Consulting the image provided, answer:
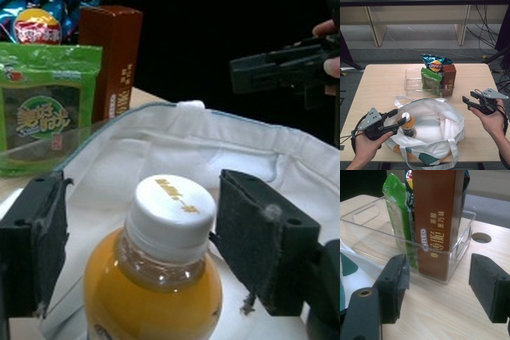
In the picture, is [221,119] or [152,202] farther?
[221,119]

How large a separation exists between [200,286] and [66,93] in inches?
10.40

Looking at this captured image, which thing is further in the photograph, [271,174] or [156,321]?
[271,174]

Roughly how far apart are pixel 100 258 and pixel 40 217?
6.7 cm

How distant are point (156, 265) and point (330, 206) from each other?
0.228 meters

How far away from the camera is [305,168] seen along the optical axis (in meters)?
0.305

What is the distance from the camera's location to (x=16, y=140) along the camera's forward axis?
0.339m

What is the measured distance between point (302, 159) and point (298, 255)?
0.244 m

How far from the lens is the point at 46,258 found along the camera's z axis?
76 millimetres

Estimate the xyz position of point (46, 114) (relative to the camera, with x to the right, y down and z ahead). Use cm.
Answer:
(-13.5, -6.1, 33.2)

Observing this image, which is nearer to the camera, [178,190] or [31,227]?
[31,227]

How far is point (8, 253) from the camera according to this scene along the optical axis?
0.067 meters

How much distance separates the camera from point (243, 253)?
9.4 centimetres

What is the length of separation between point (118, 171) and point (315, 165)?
0.171 m

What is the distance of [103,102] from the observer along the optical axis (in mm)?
362

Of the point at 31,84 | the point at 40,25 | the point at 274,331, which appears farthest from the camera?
the point at 40,25

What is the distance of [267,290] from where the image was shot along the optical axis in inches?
3.29

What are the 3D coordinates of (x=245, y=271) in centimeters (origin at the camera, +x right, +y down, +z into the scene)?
(2.0, 2.8, 9.4)

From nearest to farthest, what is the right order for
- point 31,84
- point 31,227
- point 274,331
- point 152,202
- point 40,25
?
1. point 31,227
2. point 152,202
3. point 274,331
4. point 31,84
5. point 40,25

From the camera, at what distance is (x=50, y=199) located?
8.2 centimetres

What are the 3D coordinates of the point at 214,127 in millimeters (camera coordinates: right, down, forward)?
(38, -38, 293)

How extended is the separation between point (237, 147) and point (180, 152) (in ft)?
0.182

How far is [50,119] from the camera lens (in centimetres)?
33.8
